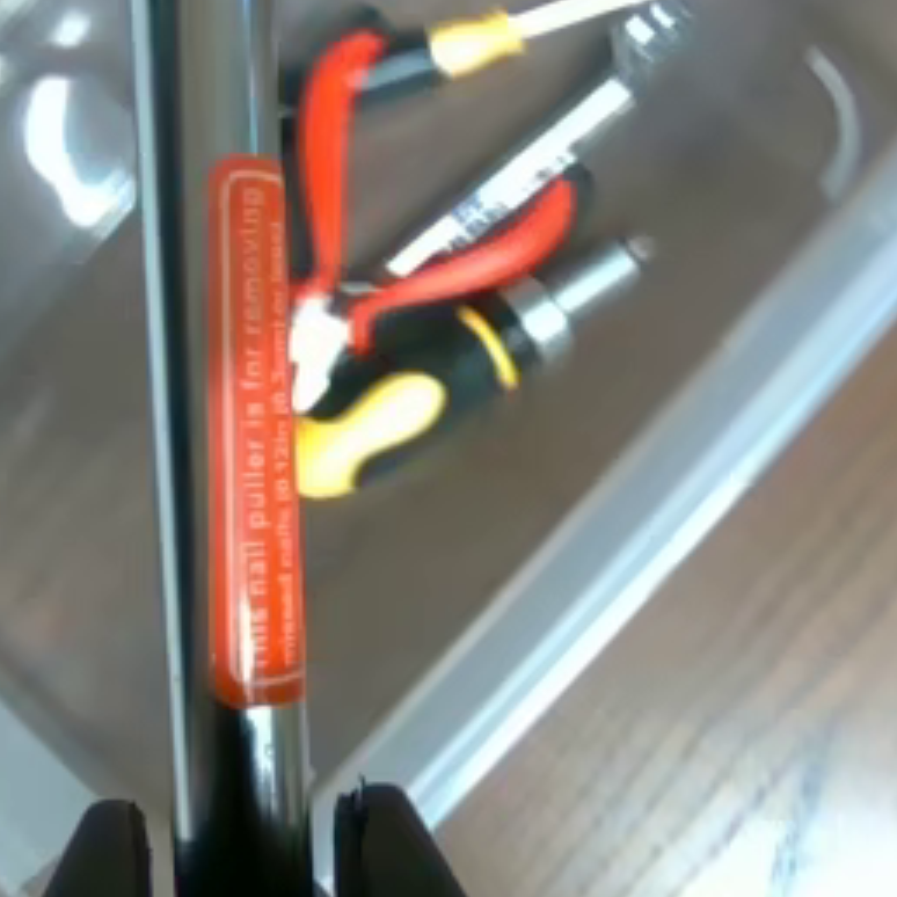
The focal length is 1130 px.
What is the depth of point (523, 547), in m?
0.32
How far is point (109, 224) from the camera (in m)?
0.34
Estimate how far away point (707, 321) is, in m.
0.32
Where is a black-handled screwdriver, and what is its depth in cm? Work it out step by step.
Position in the image: (450, 359)
Opposite edges: (436, 308), (496, 397)
Span in the image = √((496 − 436)² + (397 − 308)²) = 107 px
Actual span ≈ 2.9 cm
Depth = focal length × actual span ÷ span in the image = 1130 × 2.9 ÷ 107 = 30.6 cm
